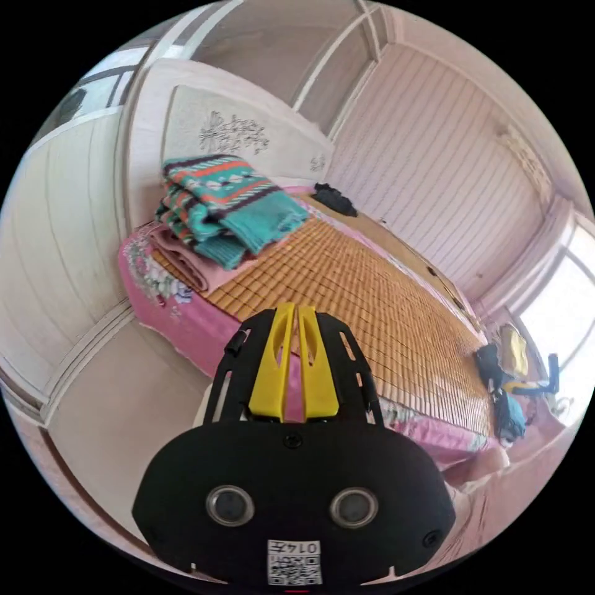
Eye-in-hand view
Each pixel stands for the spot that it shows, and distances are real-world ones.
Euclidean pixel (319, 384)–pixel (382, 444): 35 mm.
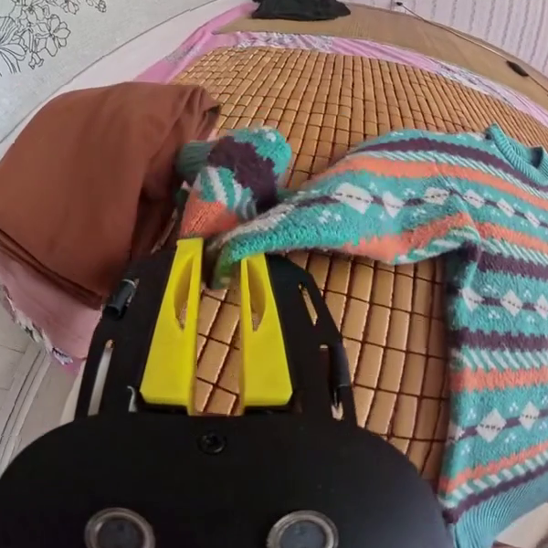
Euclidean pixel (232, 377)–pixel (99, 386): 176 mm.
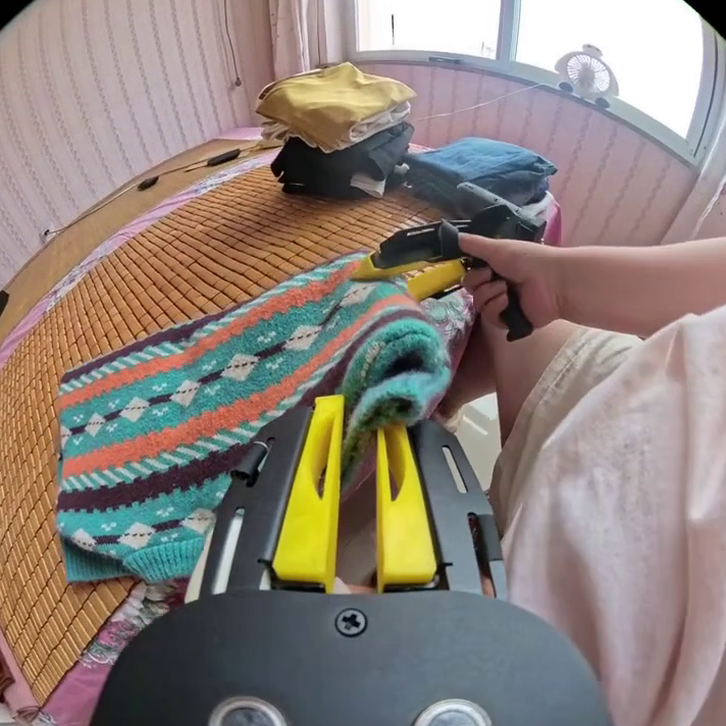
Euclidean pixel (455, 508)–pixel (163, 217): 1022 mm.
